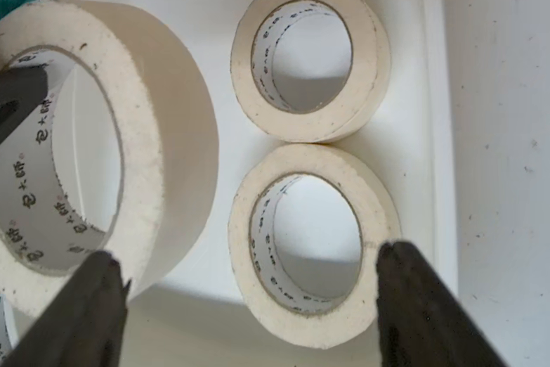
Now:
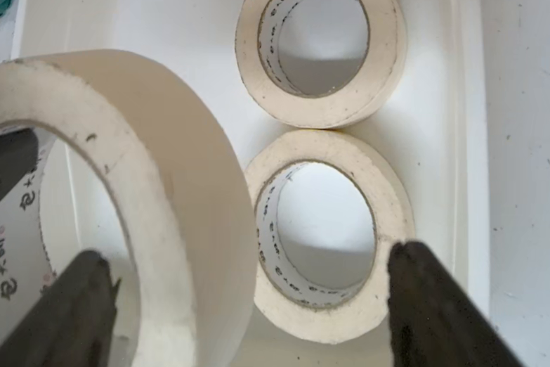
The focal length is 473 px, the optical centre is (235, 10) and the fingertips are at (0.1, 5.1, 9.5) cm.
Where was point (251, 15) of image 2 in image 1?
[245, 37]
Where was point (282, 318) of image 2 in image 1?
[276, 325]
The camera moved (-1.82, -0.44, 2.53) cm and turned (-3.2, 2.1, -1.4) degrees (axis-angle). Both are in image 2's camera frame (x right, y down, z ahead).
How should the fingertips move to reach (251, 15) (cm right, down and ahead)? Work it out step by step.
Match in image 1: (245, 37)
Lens distortion: small
Corrected for the turn = (245, 37) rotated by (3.2, -2.1, 1.4) degrees = (227, 11)
Shift in x = 227 - 251 = -24 px
Pixels from centre = 227 - 235 = -8 px
Depth = (focal length * move right - pixels from centre * move ahead) / shift = (473 * (-1.82) - (-8) * 2.53) / (-24) = (-860.86 - (-20.24)) / (-24) = -840.62 / (-24) = 35.0 cm
Right of the camera = (x - centre x) * depth / focal length = (251 - 235) * 35.0 / 473 = 1.2 cm
Down from the camera = (y - centre y) * depth / focal length = (15 - 10) * 35.0 / 473 = 0.4 cm
Offset = (right, down, depth) - fingertips = (1.2, 0.4, 35.0) - (0.1, 5.1, 9.5) = (1.1, -4.7, 25.5) cm
Between the fingers? no
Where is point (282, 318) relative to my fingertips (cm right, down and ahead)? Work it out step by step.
Match in image 1: (276, 325)
Lens distortion: small
Corrected for the turn = (276, 325) rotated by (3.2, -2.1, 1.4) degrees = (250, 288)
Shift in x = 250 - 282 = -32 px
Pixels from centre = 250 - 235 = 15 px
Depth = (focal length * move right - pixels from centre * move ahead) / shift = (473 * (-1.82) - 15 * 2.53) / (-32) = (-860.86 - 37.95) / (-32) = -898.81 / (-32) = 28.1 cm
Right of the camera ≈ 2.7 cm
Down from the camera ≈ 17.1 cm
Offset = (right, down, depth) - fingertips = (2.7, 17.1, 28.1) - (0.1, 5.1, 9.5) = (2.6, 12.0, 18.6) cm
Between the fingers? no
